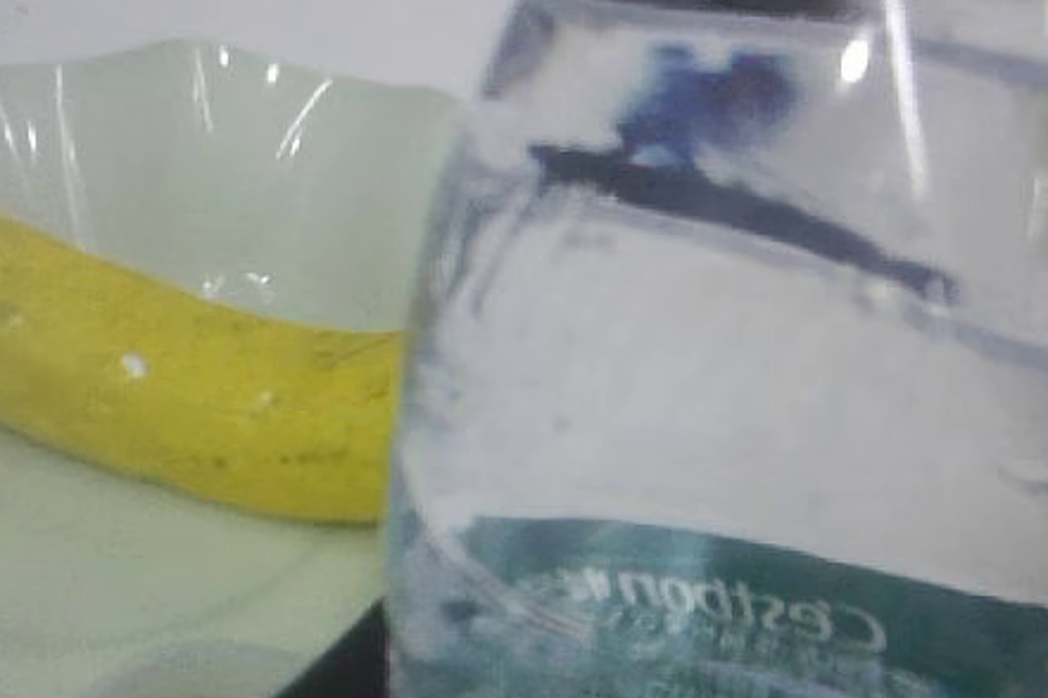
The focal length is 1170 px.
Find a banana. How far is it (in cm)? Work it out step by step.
Pixel: (243, 409)
Opposite edges: (118, 471), (175, 290)
Size in pixels = sqrt((175 - 118)**2 + (471 - 290)**2) = 190 px
Real size ~ 4.0 cm
Depth = focal length * real size / size in pixels = 1170 * 4.0 / 190 = 24.6 cm
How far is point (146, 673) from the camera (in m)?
0.217
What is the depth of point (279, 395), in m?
0.240
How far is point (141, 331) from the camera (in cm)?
24.8
